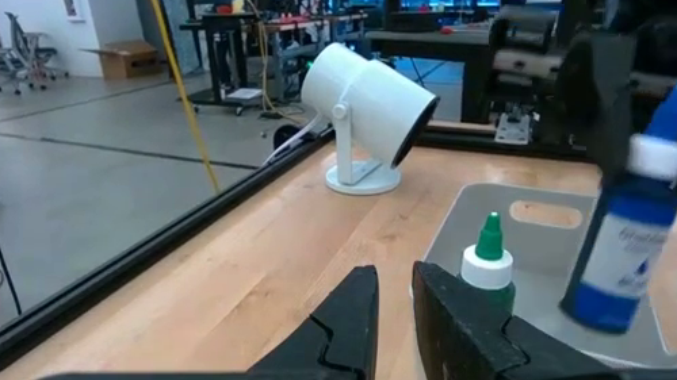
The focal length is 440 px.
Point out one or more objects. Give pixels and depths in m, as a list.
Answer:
- pale grey tray (551, 227): 0.372 m
- blue food coloring bottle (622, 241): 0.196 m
- green-tipped bottle (489, 268): 0.233 m

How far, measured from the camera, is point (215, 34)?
12.621ft

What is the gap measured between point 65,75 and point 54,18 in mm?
698

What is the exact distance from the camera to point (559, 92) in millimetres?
239

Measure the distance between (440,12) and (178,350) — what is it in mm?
1165

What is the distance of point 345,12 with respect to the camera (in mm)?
3971

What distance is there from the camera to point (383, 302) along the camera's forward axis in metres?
0.367

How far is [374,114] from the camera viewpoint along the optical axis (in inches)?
20.66

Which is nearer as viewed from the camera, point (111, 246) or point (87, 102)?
point (111, 246)

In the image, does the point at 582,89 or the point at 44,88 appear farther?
the point at 44,88

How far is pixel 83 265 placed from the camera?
1.823 meters

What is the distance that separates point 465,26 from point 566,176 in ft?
2.482

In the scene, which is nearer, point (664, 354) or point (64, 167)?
point (664, 354)

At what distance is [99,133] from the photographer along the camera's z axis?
3.593 meters

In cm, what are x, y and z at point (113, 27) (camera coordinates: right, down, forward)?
(-256.8, -185.2, 507.2)

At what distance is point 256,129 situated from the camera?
3452mm

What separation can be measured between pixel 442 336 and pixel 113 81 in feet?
20.128

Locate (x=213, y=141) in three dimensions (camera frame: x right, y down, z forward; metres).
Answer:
(-0.902, -0.351, 3.200)
